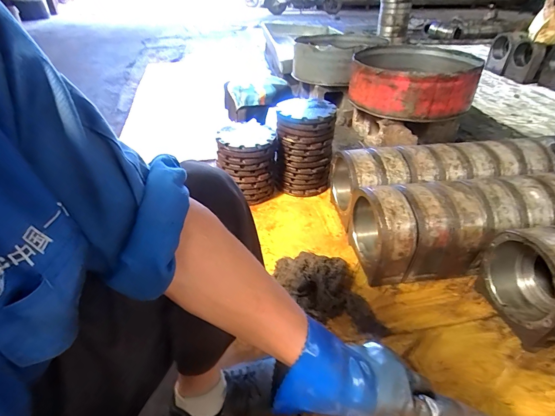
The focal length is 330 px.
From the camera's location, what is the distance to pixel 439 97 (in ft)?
4.174

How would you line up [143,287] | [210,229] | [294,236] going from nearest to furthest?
[143,287], [210,229], [294,236]

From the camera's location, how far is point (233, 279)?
0.330m

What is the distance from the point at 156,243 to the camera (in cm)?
28.5

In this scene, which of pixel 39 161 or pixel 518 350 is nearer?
pixel 39 161

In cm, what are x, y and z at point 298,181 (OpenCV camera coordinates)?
(7.9, -10.1, 125.0)

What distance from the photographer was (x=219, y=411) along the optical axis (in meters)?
0.577

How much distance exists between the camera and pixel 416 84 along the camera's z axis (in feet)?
4.152

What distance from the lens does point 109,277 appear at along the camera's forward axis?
301 mm

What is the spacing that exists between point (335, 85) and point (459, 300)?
123.1 cm

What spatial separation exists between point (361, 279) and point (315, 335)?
616 mm

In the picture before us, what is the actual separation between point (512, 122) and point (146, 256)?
84.00 inches

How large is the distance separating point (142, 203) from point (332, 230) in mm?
898

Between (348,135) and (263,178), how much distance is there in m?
0.772

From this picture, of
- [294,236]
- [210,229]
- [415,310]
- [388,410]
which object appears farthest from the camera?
[294,236]

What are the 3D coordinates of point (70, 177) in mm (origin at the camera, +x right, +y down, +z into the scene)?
(-152, -22, 243)

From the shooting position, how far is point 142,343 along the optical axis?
0.366m

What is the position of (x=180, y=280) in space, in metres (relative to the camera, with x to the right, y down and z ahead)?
(-0.094, 0.070, 0.321)

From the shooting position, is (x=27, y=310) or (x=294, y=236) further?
(x=294, y=236)

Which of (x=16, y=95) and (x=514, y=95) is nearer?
(x=16, y=95)

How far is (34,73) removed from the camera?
8.97 inches

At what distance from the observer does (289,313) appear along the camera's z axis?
363 mm

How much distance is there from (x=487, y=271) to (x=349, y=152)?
51.1 centimetres
